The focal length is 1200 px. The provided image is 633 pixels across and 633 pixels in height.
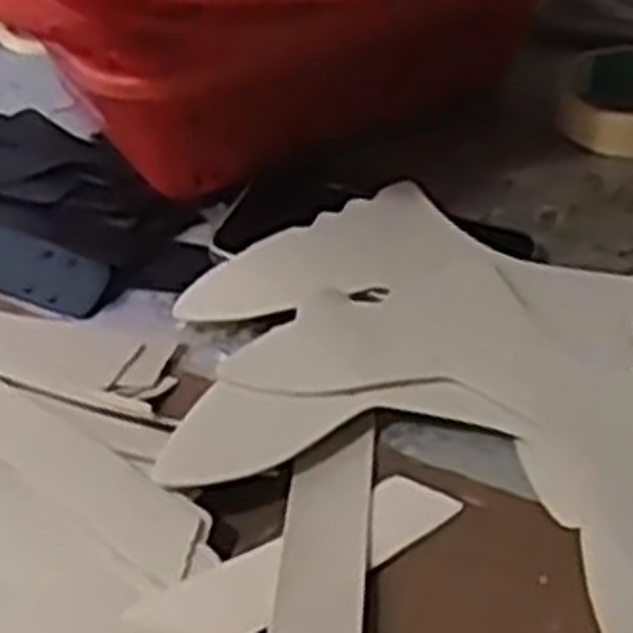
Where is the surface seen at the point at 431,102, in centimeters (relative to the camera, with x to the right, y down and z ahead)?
(6.4, -11.9, 66.0)

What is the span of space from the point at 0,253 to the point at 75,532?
0.719 feet

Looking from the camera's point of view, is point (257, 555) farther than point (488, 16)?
No

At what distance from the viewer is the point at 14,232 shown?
24.81 inches

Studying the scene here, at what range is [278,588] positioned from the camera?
0.453 m

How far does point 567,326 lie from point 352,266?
0.105 m

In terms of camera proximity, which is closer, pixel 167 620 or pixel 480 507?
pixel 167 620

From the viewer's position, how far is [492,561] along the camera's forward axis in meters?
0.476

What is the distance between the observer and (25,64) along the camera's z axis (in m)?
0.787

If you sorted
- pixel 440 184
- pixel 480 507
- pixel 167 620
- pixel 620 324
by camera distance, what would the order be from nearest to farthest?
pixel 167 620, pixel 480 507, pixel 620 324, pixel 440 184

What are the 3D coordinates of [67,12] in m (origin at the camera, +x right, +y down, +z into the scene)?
(-0.117, -0.142, 0.552)

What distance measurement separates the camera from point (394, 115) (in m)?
0.661

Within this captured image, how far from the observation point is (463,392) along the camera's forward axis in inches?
20.74

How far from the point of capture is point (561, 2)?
772 mm

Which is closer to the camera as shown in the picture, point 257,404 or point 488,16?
point 257,404

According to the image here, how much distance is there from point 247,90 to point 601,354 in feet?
0.700

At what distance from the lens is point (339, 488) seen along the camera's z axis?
497 millimetres

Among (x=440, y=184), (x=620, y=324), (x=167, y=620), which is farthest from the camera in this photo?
(x=440, y=184)

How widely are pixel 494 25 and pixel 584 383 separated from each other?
0.665 feet

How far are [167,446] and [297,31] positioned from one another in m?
0.206

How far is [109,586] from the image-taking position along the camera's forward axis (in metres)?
0.447

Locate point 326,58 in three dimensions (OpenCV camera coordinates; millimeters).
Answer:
(5, -130, 594)

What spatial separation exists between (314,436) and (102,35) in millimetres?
210
